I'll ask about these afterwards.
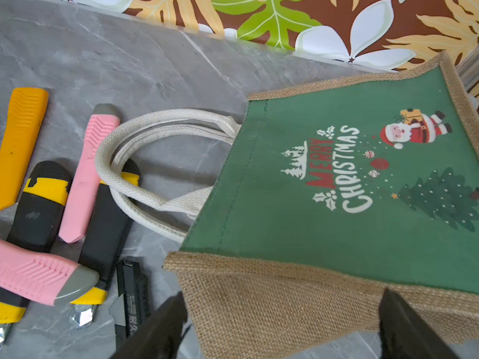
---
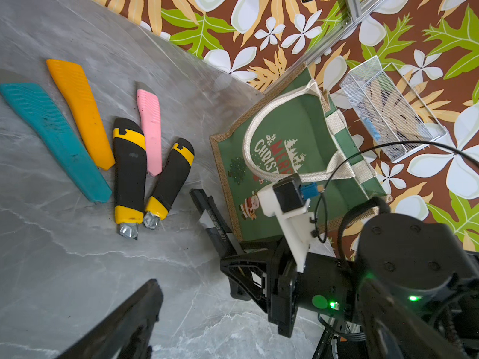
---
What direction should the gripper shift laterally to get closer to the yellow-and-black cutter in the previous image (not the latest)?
Left.
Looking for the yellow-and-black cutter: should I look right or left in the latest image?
Left.
